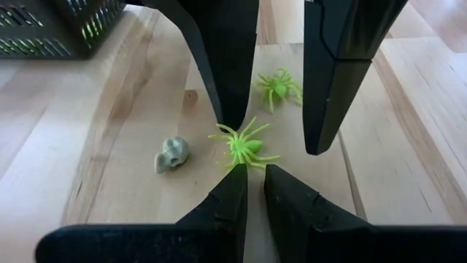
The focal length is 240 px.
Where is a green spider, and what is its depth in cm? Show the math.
Pixel: (278, 83)
Opposite edges: (264, 93), (297, 84)
Size in pixels = √((297 - 264)² + (93 - 84)²) = 34 px
Real size ≈ 2.1 cm
Depth = focal length × real size / size in pixels = 240 × 2.1 / 34 = 14.8 cm
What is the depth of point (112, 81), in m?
0.159
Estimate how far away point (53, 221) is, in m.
0.106
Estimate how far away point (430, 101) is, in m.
0.131
